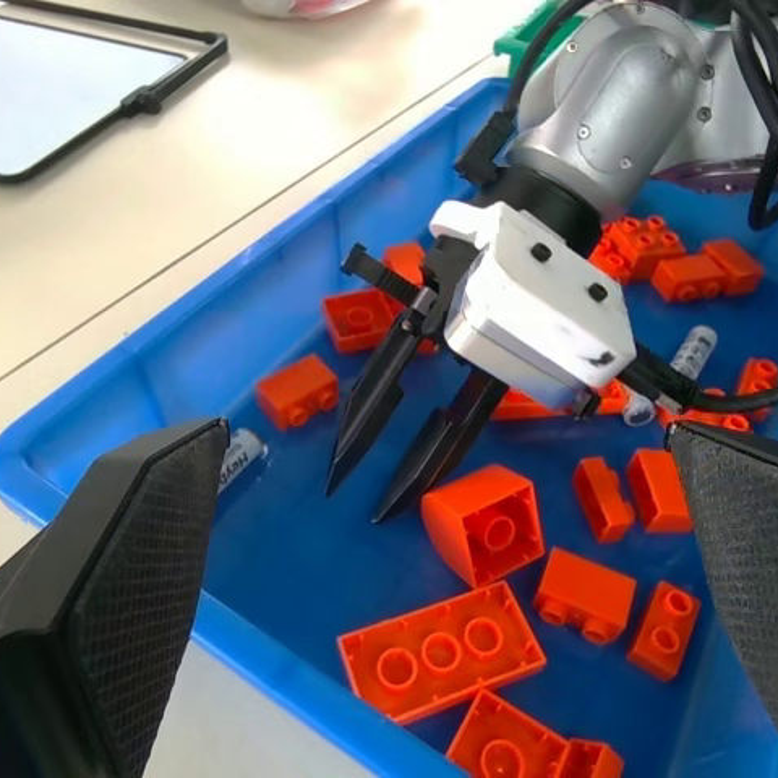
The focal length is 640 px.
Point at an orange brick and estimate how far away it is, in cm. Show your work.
Location: (587, 595)
Opposite edges: (542, 580), (627, 616)
Apparent size = √((627 − 542)² + (616 − 580)²) = 92 px
Real size ≈ 2.9 cm
Depth = focal length × real size ÷ apparent size = 640 × 2.9 ÷ 92 = 20.2 cm
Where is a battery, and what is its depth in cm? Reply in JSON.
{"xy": [691, 357], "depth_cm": 28.4}
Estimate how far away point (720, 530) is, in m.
0.089
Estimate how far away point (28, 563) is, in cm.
6.3
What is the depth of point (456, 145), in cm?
35.3
